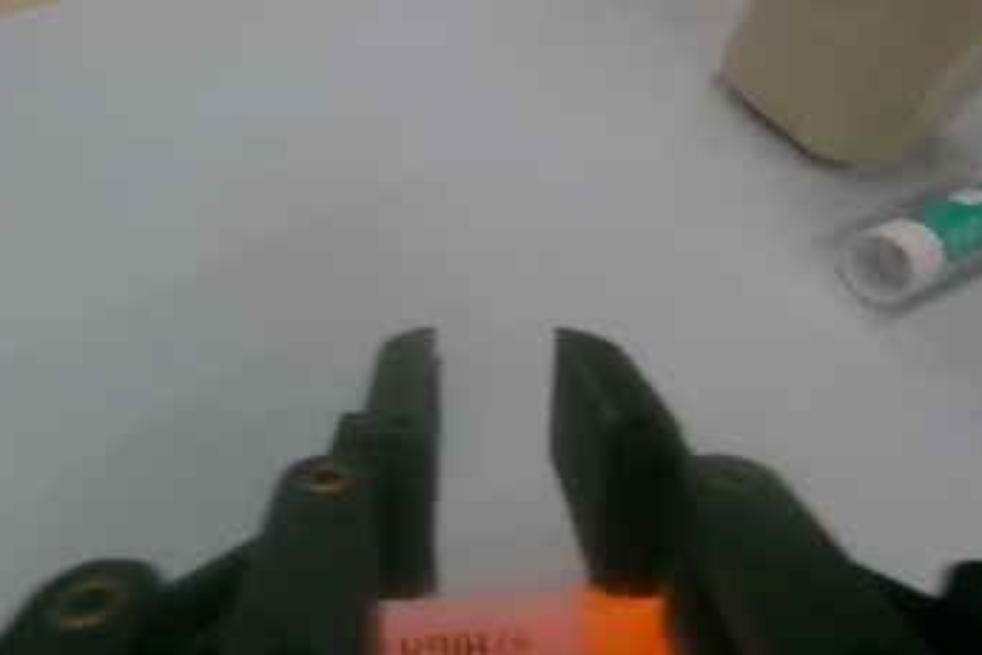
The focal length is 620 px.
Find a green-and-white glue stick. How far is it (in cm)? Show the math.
Pixel: (977, 226)
Edge pixels: (933, 205), (959, 268)
Apparent size = √((959 - 933)² + (268 - 205)²) = 68 px
Real size ≈ 2.3 cm
Depth = focal length × real size / apparent size = 620 × 2.3 / 68 = 21.0 cm
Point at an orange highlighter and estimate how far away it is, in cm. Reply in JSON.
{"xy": [584, 636], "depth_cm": 14.1}
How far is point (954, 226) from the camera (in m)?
0.20
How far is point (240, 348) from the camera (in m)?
0.19
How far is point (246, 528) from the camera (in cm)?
16.2
